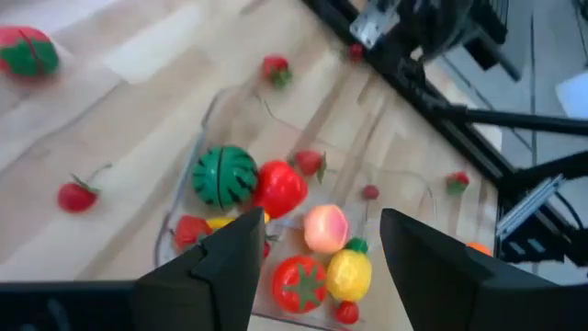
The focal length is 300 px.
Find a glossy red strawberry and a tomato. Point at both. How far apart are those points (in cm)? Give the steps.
Glossy red strawberry: pixel (279, 188), depth ~ 29.4 cm
Tomato: pixel (300, 282), depth ~ 27.4 cm
Gap in the image plane ~ 8.8 cm
Depth gap = 29.4 - 27.4 = 2.0 cm
Total distance = sqrt(gap in the image plane**2 + depth gap**2) = sqrt(8.8**2 + 2.0**2) = 9.0 cm
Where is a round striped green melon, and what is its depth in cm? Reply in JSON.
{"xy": [225, 176], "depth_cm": 26.3}
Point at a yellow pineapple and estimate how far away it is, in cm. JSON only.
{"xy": [349, 274], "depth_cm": 31.1}
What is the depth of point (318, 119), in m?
0.43
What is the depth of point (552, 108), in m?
3.32
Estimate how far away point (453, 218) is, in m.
0.50
